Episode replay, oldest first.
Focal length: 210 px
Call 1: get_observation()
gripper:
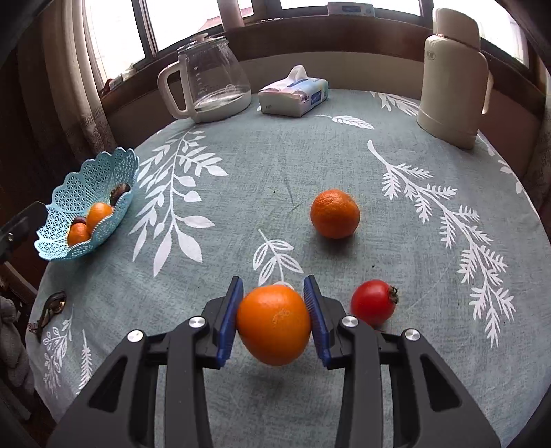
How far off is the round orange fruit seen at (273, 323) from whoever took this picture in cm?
8.3
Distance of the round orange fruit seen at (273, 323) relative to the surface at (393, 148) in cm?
25.7
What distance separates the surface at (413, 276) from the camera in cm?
12.9
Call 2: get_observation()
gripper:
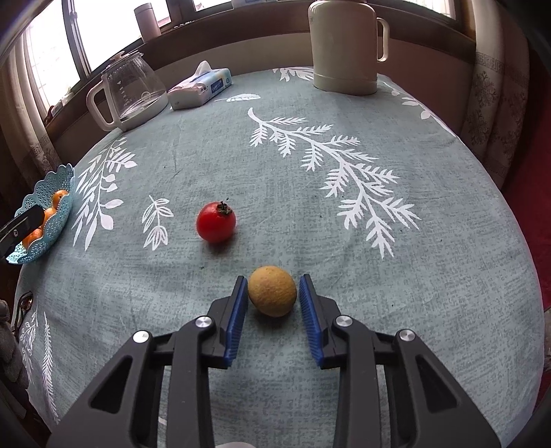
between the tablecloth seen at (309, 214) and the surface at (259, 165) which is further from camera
surface at (259, 165)
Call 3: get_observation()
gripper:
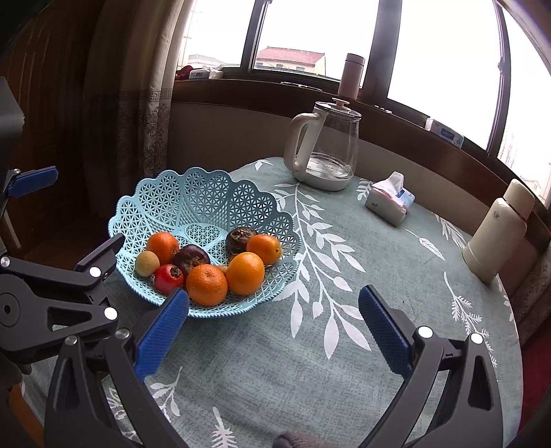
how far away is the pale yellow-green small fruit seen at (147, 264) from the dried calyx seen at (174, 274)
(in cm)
3.0
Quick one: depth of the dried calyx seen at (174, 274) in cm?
17.3
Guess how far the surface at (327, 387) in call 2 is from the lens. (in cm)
8.2
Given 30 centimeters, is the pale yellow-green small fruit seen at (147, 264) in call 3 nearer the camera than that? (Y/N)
Y
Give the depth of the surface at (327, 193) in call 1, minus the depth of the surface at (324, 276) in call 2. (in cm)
3.2
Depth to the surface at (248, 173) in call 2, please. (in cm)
19.4
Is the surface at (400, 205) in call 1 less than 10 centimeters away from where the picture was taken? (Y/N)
N
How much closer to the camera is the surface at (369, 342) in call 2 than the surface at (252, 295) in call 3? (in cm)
13.9
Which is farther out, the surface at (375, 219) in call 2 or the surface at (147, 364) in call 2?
surface at (375, 219) in call 2
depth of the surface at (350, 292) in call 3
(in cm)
24.7
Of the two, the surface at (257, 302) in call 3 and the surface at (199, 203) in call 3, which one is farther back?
surface at (199, 203) in call 3
